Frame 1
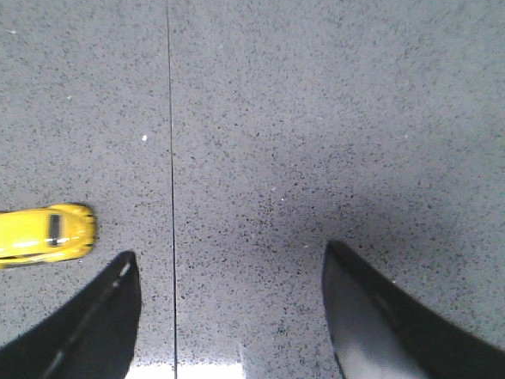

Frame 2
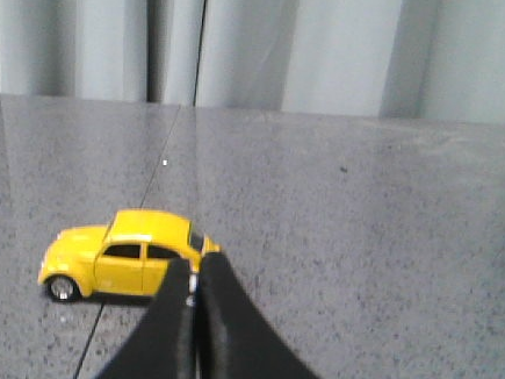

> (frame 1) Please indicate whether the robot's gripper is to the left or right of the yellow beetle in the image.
right
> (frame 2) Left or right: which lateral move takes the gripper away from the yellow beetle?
right
